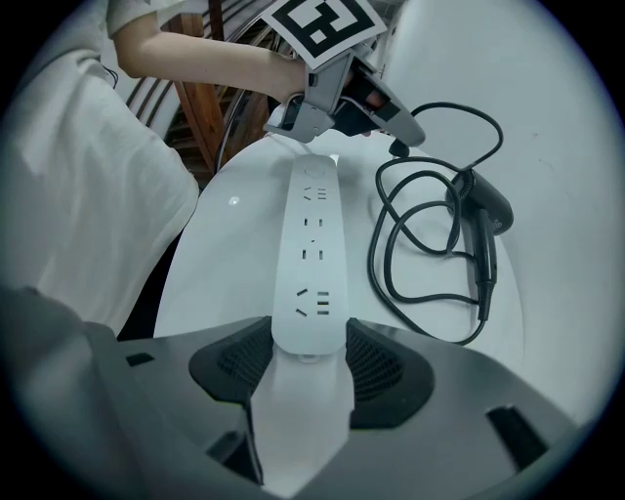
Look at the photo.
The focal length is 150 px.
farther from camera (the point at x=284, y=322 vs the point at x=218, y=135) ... the point at x=218, y=135
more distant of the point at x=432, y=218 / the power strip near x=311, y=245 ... the point at x=432, y=218
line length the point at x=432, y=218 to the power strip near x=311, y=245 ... 19 cm
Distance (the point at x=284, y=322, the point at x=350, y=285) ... 7 cm
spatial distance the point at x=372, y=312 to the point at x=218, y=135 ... 129 cm
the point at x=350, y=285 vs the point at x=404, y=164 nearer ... the point at x=350, y=285
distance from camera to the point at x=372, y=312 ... 12 cm
